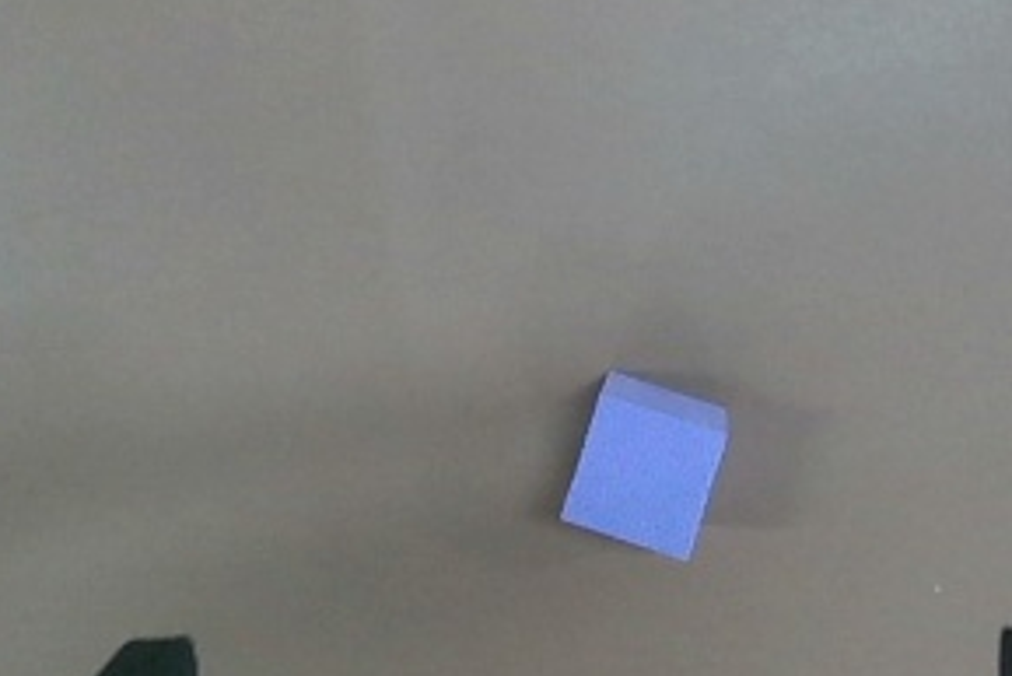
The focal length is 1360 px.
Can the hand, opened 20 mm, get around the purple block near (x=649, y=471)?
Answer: No
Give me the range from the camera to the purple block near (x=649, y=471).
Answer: The purple block near (x=649, y=471) has a depth from the camera of 599 mm.
